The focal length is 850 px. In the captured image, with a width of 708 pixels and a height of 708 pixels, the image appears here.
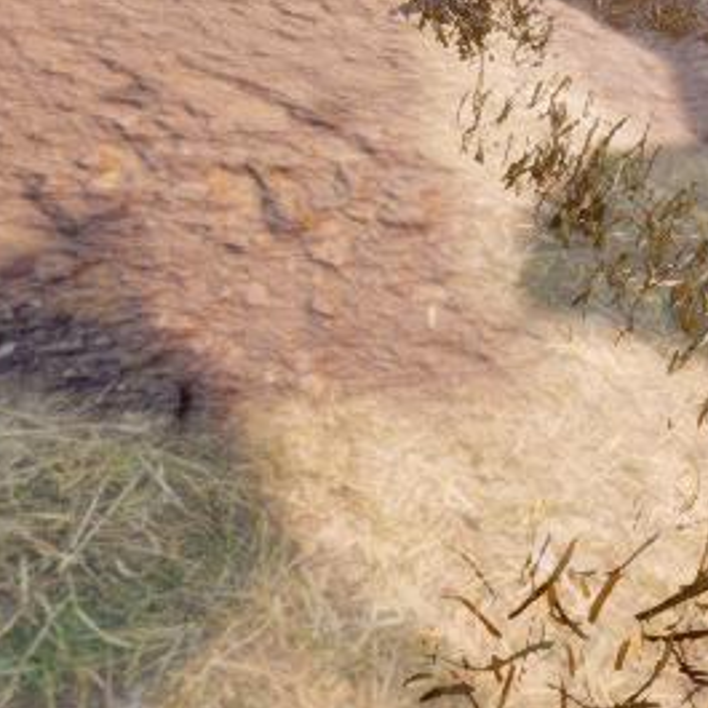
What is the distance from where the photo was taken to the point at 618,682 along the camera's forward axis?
3.27 m

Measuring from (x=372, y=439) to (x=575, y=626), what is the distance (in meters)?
1.24

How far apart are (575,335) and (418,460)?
140 cm

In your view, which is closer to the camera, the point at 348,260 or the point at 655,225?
the point at 348,260

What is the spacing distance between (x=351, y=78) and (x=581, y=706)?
16.1 ft

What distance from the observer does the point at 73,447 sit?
3650 mm

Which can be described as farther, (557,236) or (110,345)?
(557,236)

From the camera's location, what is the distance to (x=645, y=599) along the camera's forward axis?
3565 millimetres

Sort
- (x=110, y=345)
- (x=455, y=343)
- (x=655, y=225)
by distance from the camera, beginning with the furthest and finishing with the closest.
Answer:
(x=655, y=225) > (x=455, y=343) > (x=110, y=345)

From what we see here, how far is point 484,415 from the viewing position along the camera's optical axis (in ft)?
13.7

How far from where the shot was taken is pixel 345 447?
389cm

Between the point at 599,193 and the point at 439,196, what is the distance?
118 cm

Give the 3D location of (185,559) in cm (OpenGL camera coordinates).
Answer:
(-64, -79, -336)

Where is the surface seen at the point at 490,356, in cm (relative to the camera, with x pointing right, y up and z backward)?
(73, -1, -450)

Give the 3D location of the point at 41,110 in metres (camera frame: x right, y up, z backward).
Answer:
(-1.96, 1.54, -5.46)

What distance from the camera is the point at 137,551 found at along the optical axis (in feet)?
11.0

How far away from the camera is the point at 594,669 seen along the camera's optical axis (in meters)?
3.30

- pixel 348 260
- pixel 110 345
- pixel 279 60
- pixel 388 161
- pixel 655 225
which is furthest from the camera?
pixel 279 60

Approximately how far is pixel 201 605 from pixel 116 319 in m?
1.60

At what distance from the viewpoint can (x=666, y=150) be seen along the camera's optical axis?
6232 millimetres

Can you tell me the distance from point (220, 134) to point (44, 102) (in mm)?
1120

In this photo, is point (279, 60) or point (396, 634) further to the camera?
point (279, 60)

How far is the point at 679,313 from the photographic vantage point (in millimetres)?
4911
